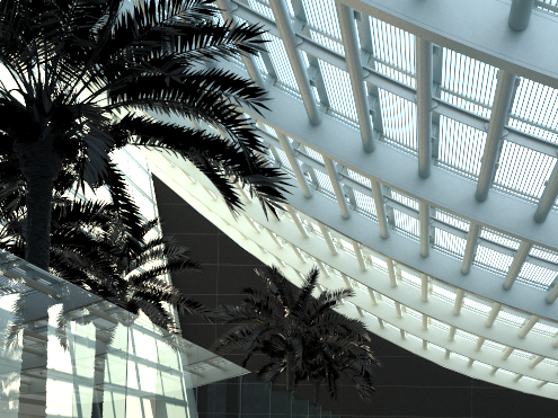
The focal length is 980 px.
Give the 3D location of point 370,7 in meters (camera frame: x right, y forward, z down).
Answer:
(0.88, 9.79, -1.86)

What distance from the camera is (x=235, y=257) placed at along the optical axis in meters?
41.4

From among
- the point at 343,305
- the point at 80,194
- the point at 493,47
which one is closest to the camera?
the point at 493,47

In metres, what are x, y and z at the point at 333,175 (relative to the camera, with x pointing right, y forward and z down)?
(1.01, 18.60, -0.60)

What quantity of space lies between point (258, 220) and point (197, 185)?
7.40 metres

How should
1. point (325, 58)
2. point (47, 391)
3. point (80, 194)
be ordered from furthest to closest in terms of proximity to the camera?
point (80, 194) > point (325, 58) > point (47, 391)

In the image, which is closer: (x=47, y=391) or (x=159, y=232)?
(x=47, y=391)

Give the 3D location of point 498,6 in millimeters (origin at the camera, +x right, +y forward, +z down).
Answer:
(2055, 9568, -1856)

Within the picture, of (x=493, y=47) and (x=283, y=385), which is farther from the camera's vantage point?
(x=283, y=385)

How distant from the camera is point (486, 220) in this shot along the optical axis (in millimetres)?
15223

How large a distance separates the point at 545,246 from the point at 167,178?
28.5 m

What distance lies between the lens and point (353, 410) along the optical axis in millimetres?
39158

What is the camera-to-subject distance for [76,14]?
1032 centimetres

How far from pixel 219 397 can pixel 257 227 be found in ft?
69.0

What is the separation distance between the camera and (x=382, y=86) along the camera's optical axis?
1289 centimetres

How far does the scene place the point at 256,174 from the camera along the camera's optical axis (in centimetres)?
1005

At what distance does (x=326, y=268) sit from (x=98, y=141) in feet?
83.4

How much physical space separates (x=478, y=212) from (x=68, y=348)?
8.91 m

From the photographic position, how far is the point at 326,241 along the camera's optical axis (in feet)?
86.2

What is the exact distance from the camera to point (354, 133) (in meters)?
15.9

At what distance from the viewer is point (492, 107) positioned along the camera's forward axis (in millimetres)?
11663

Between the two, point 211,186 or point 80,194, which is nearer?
point 211,186

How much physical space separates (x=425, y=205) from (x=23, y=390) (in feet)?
36.7
